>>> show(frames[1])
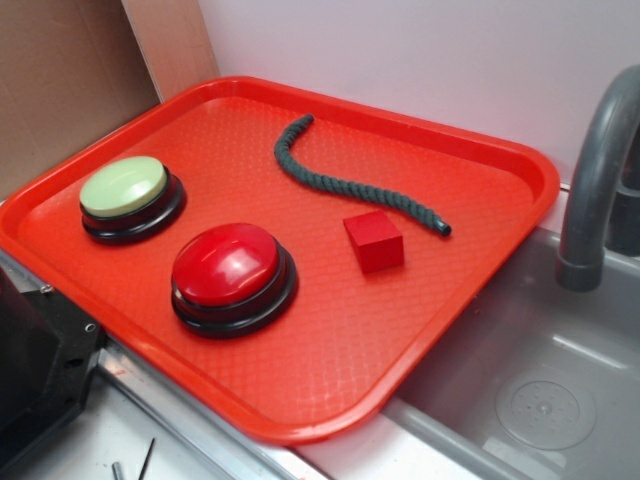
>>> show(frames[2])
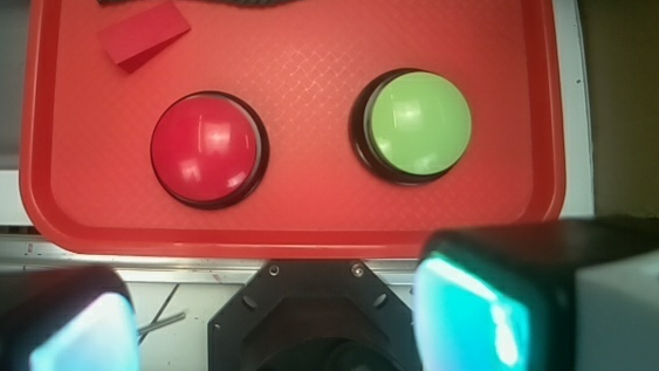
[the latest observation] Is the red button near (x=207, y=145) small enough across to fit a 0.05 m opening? No
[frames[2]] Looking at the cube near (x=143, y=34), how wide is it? Approximately 0.034 m
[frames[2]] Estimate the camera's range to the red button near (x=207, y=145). Approximately 0.267 m
